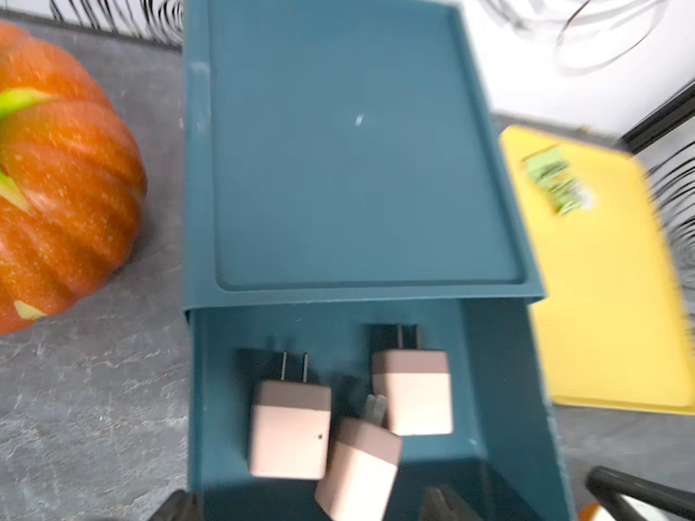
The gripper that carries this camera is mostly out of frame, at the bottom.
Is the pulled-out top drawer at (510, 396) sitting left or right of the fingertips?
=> right
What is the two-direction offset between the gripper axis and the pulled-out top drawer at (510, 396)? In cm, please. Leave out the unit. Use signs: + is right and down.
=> [12.1, 6.2]
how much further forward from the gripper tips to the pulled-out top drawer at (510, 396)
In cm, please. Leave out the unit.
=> 10.9
